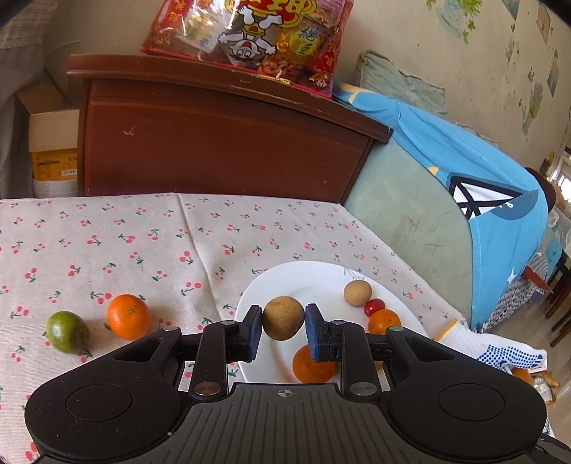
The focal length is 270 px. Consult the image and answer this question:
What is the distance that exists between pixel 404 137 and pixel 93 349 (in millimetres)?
483

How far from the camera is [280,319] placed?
0.14 metres

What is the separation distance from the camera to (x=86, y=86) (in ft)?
0.68

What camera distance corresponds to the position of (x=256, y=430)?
4.6 centimetres

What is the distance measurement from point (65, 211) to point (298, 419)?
0.31 meters

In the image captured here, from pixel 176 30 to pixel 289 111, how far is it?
0.28m

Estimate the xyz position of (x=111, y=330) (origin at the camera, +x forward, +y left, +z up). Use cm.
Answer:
(15.8, 12.9, -6.2)

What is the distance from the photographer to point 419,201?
1.214ft

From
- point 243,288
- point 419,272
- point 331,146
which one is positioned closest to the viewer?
point 243,288

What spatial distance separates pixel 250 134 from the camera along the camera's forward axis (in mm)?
336

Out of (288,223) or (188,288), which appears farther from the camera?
(288,223)

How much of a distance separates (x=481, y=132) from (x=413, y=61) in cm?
64.9

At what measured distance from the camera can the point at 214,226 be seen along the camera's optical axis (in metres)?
0.30

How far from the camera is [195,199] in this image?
0.32 metres

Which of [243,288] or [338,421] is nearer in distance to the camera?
[338,421]

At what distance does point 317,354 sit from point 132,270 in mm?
186

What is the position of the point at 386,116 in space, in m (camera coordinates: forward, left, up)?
(0.416, -0.181, 0.236)

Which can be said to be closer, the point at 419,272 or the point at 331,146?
the point at 419,272

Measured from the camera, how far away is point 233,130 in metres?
0.32

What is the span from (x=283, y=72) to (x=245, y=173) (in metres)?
0.24

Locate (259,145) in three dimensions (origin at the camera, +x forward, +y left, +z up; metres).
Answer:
(0.353, 0.038, 0.142)

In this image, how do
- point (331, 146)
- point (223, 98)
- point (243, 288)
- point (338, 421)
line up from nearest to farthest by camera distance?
point (338, 421) → point (243, 288) → point (223, 98) → point (331, 146)

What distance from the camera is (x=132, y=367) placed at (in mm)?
63
